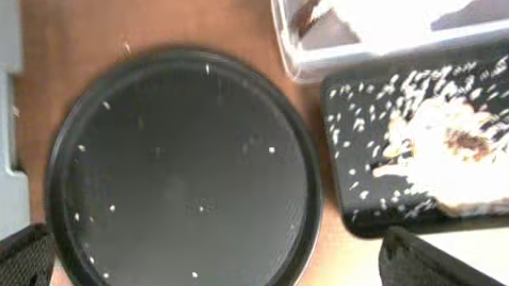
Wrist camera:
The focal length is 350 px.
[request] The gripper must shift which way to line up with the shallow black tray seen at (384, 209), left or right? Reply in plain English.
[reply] Right, that's it.
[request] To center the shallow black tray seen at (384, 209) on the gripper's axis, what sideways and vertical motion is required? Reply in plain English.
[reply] Shift 7.6 inches right and 7.5 inches down.
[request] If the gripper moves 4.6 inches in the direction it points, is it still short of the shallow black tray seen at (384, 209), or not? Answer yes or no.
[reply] Yes
